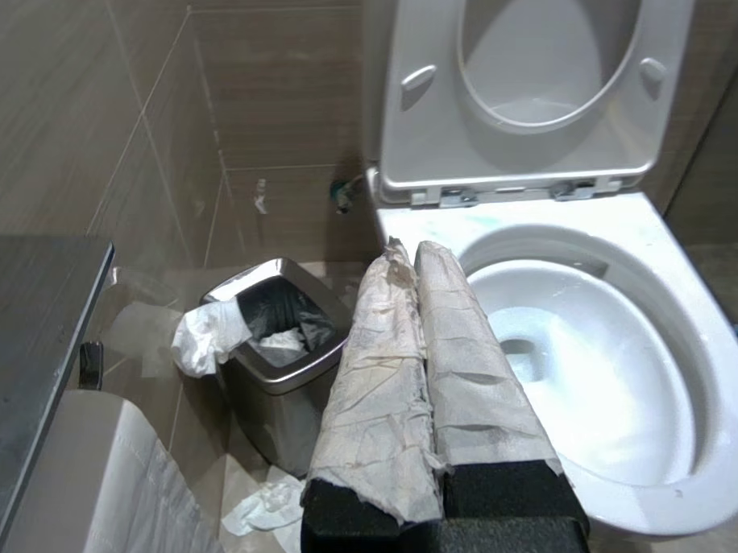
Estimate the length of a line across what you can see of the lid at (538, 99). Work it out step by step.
Real span ≈ 38.2 cm
Opposite edges: (384, 99), (672, 99)
Span in pixels = 672 − 384 = 288 px
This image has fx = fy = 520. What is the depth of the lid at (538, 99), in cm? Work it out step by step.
Distance = focal length × real span ÷ span in pixels = 520 × 38.2 ÷ 288 = 69.0 cm
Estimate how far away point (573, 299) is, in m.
0.763
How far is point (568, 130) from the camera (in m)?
0.696
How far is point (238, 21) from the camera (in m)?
0.878
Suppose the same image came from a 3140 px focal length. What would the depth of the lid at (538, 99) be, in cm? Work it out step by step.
Distance = focal length × real span ÷ span in pixels = 3140 × 38.2 ÷ 288 = 416.5 cm
